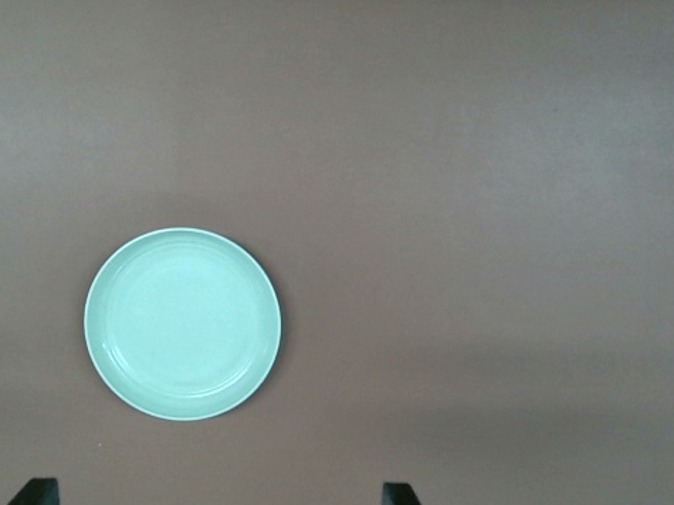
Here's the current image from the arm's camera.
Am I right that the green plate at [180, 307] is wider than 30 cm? no
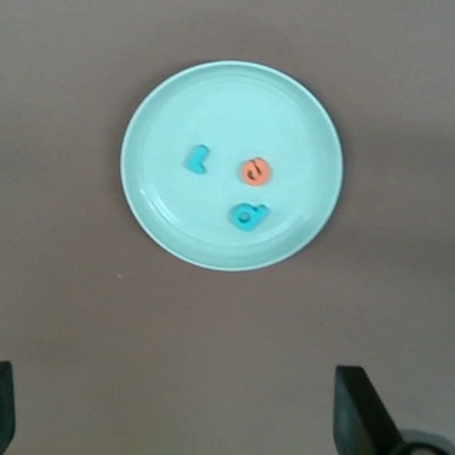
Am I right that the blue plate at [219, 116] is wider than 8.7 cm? yes
